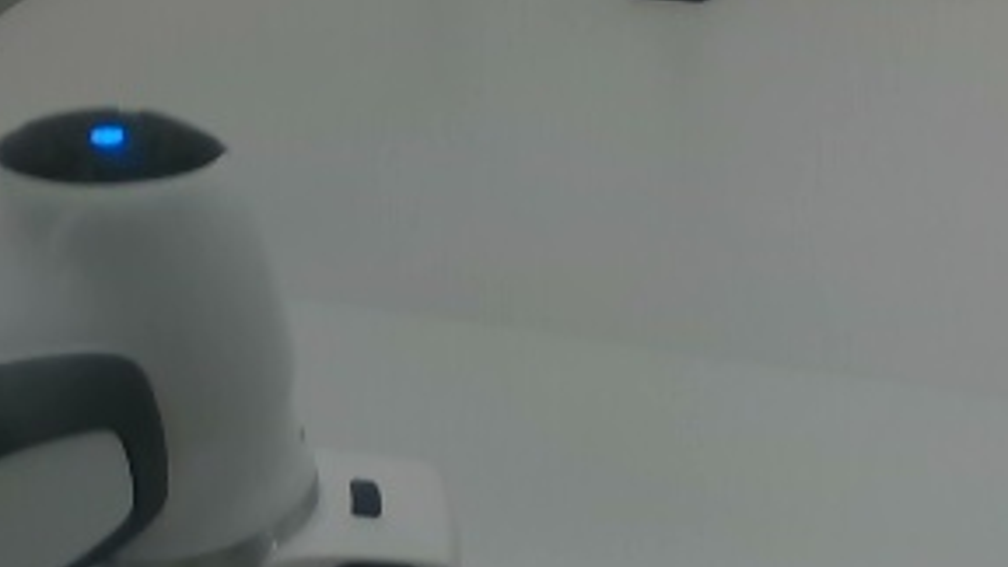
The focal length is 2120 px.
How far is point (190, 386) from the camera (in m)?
0.635
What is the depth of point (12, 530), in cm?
60.3
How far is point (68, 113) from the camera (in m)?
0.640
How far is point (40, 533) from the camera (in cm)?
60.8
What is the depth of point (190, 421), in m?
0.641
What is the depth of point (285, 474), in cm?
67.7
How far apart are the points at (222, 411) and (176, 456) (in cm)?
2.0
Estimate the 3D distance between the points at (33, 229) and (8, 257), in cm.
1.1
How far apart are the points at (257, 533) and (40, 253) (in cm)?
12.2
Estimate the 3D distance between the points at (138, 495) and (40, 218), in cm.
8.6
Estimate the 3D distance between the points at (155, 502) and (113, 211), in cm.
9.4
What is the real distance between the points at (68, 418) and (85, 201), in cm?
6.2
